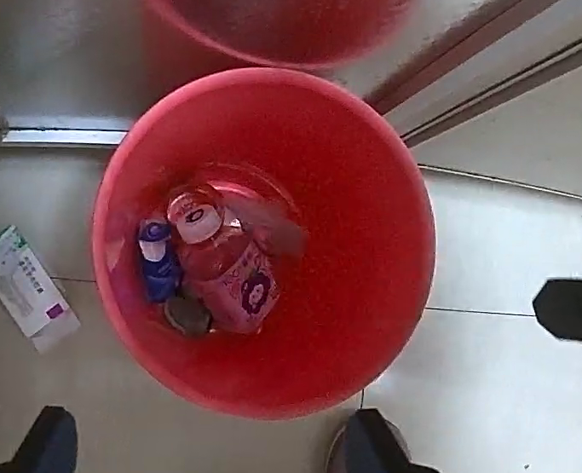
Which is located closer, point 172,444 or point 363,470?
point 363,470

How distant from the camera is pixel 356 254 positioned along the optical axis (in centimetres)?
39.0

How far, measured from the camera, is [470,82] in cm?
33.0

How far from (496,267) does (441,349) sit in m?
0.127

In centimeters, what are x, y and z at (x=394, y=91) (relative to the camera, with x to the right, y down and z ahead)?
(7.5, -10.2, 35.6)

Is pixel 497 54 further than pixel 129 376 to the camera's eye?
No

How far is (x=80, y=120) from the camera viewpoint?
0.414m

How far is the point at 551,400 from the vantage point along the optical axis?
63.3cm

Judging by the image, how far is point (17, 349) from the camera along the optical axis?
444 mm

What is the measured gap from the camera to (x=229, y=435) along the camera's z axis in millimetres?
501

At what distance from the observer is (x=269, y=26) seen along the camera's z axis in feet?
0.880

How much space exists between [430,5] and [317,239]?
0.236 m

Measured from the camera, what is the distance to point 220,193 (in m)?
0.417

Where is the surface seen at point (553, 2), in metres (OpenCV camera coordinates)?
(0.129, -0.112, 0.210)

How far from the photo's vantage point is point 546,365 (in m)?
0.632

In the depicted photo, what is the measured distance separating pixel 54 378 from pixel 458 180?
0.500m

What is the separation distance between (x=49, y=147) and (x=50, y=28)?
0.809 feet

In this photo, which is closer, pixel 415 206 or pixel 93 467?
pixel 415 206

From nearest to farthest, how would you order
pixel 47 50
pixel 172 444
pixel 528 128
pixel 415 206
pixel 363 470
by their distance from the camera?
pixel 363 470
pixel 47 50
pixel 415 206
pixel 528 128
pixel 172 444

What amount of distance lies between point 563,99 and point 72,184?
0.436 metres

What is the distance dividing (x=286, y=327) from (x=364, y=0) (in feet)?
0.877

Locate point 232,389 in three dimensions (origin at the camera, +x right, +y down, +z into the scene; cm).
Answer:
(-3.6, 9.7, 32.3)

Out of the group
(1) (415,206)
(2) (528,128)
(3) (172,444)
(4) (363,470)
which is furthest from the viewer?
(3) (172,444)
